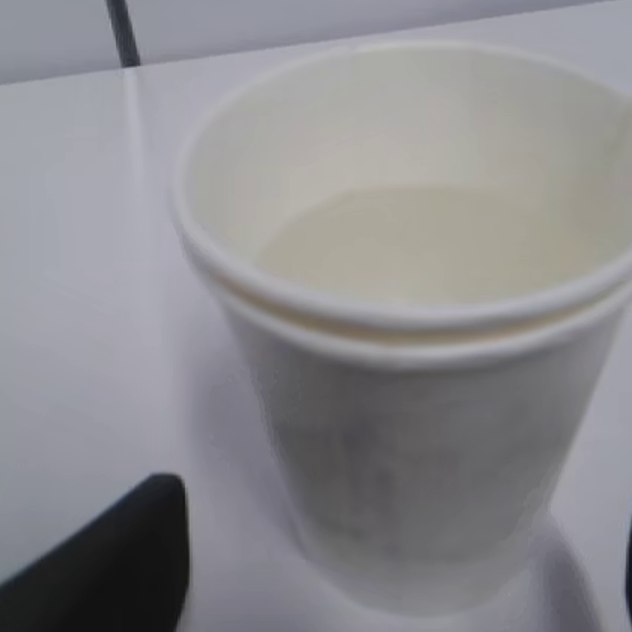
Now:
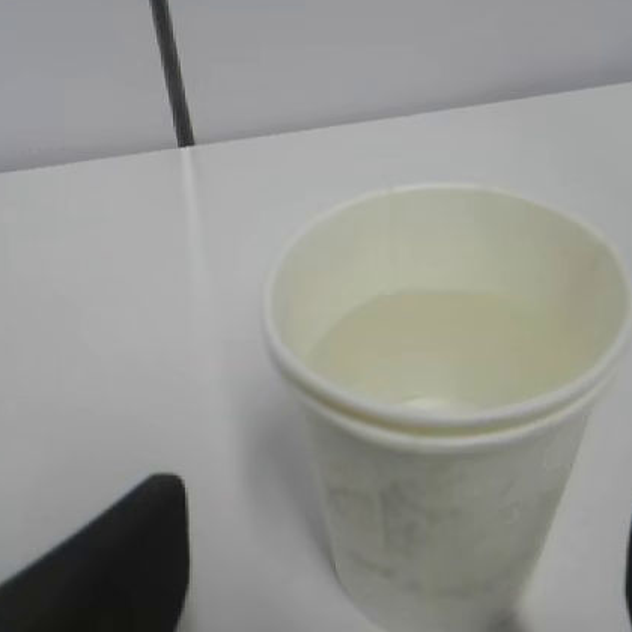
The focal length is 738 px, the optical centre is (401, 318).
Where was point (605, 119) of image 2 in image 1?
[597, 36]
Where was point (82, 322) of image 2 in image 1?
[0, 257]
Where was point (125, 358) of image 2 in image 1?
[50, 296]
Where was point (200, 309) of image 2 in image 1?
[141, 240]
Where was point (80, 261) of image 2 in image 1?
[1, 190]
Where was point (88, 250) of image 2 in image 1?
[11, 178]
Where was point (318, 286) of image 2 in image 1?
[261, 174]
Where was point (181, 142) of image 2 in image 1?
[123, 64]
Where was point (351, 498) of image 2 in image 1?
[307, 439]
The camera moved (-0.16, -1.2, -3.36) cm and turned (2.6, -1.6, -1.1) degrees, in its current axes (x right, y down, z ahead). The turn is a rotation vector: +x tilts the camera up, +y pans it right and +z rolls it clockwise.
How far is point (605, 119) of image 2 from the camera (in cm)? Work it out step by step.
In image 1: (597, 36)
Lens distortion: small
Without the rotation = (597, 36) rotated by (-2.6, 1.6, 1.1) degrees = (621, 76)
Shift in y = 76 - 119 = -43 px
Pixels from centre = 76 - 318 = -242 px
Depth = (focal length · move down - pixels from centre · move ahead) / shift = (738 · (-1.2) - (-242) · (-3.36)) / (-43) = (-885.6 - 813.12) / (-43) = -1698.72 / (-43) = 39.5 cm
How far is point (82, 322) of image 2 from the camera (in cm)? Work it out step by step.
In image 1: (0, 257)
Lens distortion: small
Without the rotation = (0, 257) rotated by (-2.6, 1.6, 1.1) degrees = (28, 284)
Shift in x = 28 - 82 = -54 px
Pixels from centre = 28 - 401 = -373 px
Depth = (focal length · move right - pixels from centre · move ahead) / shift = (738 · (-0.16) - (-373) · (-3.36)) / (-54) = (-118.08 - 1253.28) / (-54) = -1371.36 / (-54) = 25.4 cm
